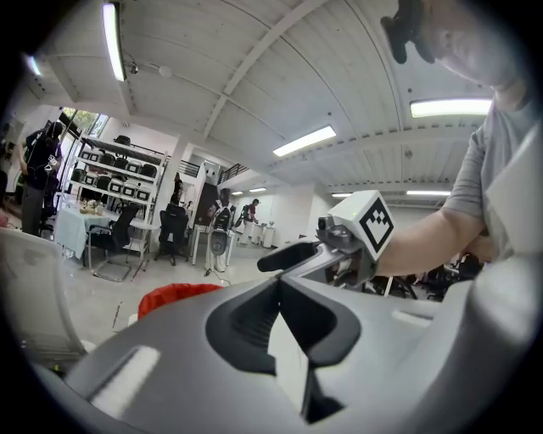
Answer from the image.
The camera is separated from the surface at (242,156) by 3.3 m.
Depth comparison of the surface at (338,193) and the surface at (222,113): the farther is the surface at (338,193).
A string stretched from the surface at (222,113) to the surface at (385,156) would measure 3.3 m.
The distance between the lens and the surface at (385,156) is 2.0 m.
